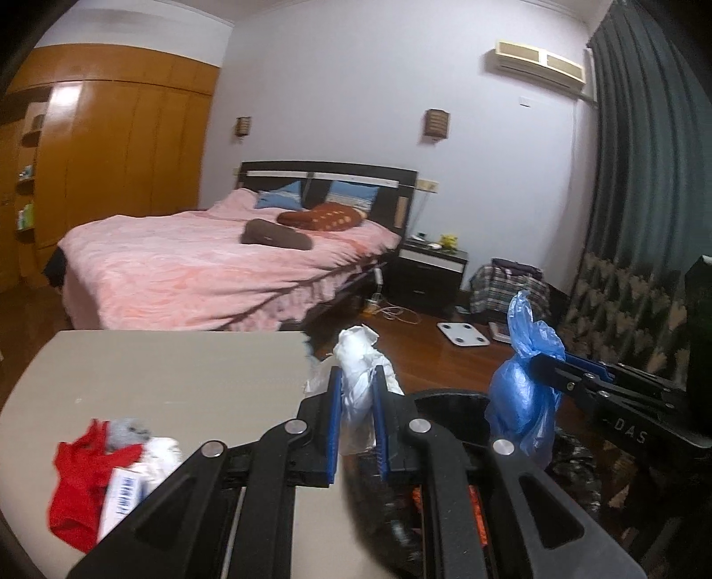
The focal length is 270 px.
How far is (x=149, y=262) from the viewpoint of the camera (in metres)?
0.62

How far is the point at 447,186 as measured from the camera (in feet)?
6.39

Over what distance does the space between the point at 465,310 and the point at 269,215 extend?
170.0 centimetres

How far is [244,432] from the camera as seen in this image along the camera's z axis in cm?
28.2

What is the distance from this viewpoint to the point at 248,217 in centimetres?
193.2

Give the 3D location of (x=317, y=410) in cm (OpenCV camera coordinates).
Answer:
(-1.3, 3.6, 8.7)

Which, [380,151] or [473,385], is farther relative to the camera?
[380,151]

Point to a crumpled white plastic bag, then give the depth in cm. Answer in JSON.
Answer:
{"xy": [358, 378], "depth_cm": 11.2}

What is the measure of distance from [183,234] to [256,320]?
28.47 inches

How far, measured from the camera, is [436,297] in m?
1.87

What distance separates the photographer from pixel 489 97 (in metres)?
1.55

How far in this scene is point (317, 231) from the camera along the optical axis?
1559mm

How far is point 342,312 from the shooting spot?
4.863 ft

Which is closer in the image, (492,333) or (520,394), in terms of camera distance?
(520,394)

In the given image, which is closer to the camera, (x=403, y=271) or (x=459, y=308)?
(x=403, y=271)

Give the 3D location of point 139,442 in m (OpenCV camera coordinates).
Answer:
(-0.227, 0.145, 0.191)

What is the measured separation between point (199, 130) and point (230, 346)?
3.59 m

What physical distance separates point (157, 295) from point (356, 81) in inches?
97.08

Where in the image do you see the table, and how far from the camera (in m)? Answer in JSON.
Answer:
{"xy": [169, 378], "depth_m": 0.328}
